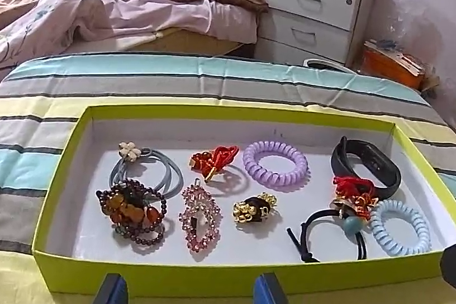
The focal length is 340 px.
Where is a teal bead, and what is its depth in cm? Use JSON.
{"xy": [353, 224], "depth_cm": 21.1}
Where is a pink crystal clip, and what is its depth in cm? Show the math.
Pixel: (199, 222)
Opposite edges: (181, 223), (220, 211)
Size in the image = √((220 − 181)² + (223 − 211)²) = 41 px
True size ≈ 2.7 cm
Distance = focal length × true size ÷ size in the image = 340 × 2.7 ÷ 41 = 22.4 cm
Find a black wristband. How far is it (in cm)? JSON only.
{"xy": [365, 168], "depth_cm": 27.6}
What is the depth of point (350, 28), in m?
1.07
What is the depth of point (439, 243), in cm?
21.4
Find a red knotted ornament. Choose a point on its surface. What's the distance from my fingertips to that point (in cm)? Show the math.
Where the fingertips would meet: at (193, 282), depth ≈ 13.1 cm
Red knotted ornament: at (214, 160), depth ≈ 24.1 cm
Forward = object depth − fingertip depth = 24.1 − 13.1 = 11.0 cm
Right of the fingertips ≈ 1.5 cm
Down from the fingertips ≈ -5.8 cm
Distance = √(forward² + right² + down²) = √(11.0² + 1.5² + (-5.8)²) = 12.5 cm
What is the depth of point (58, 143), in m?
0.28
